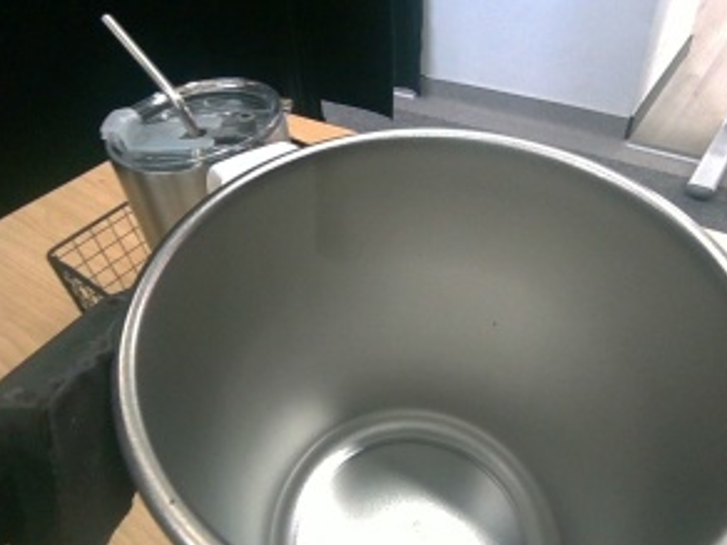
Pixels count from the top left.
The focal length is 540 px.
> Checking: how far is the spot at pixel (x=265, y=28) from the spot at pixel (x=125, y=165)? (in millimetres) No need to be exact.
Close to 1222 mm.
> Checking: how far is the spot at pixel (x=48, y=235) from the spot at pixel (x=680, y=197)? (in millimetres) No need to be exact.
Close to 1569 mm.
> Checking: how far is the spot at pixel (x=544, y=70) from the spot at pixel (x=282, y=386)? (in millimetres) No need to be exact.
Close to 1870 mm.
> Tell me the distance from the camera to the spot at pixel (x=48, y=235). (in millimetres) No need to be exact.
I'd say 501 mm.
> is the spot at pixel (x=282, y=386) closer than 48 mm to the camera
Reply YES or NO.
NO
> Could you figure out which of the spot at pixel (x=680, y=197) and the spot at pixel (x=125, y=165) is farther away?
The spot at pixel (x=680, y=197), by depth.
